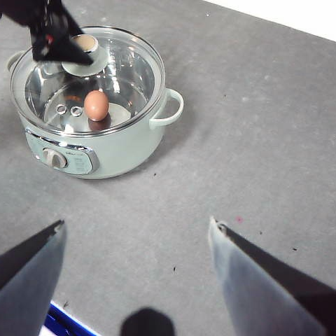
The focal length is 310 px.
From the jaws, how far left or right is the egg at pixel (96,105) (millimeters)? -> From here, 75mm left.
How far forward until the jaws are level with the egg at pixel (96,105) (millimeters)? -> I'd say 404mm.
